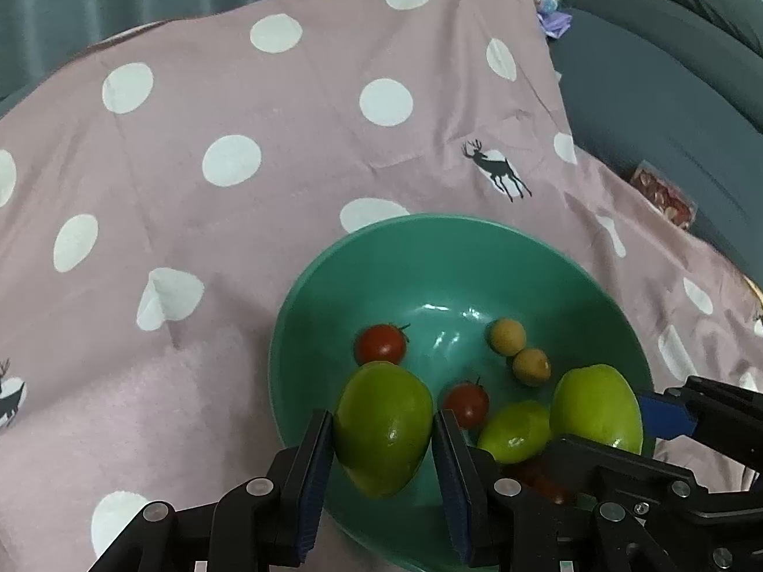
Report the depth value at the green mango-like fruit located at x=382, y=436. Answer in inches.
4.1 in.
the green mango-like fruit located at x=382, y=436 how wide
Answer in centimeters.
3.2 cm.
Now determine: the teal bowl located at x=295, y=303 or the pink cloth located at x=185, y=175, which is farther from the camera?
The pink cloth.
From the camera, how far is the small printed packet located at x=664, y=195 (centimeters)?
40.4 cm.
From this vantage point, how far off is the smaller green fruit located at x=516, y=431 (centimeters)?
18.9 cm.
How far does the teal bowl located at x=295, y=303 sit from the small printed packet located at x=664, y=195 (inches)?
22.4 in.
